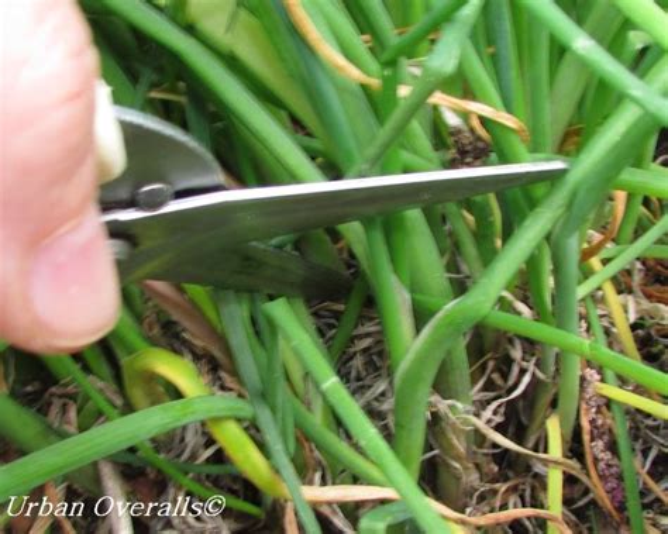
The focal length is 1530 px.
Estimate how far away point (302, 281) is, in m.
0.23
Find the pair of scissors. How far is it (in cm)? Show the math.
Location: (236, 221)
Opposite edges: (104, 217), (565, 166)
Span in the image = √((565 - 104)² + (217 - 166)²) = 464 px
Actual span ≈ 6.2 cm
Depth = focal length × actual span / span in the image = 1530 × 6.2 / 464 = 20.4 cm
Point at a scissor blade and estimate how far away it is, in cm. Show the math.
Location: (310, 205)
Opposite edges: (112, 234), (564, 171)
Span in the image = √((564 - 112)² + (234 - 171)²) = 456 px
Actual span ≈ 6.1 cm
Depth = focal length × actual span / span in the image = 1530 × 6.1 / 456 = 20.5 cm
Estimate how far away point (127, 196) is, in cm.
19.6
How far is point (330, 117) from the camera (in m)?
0.21
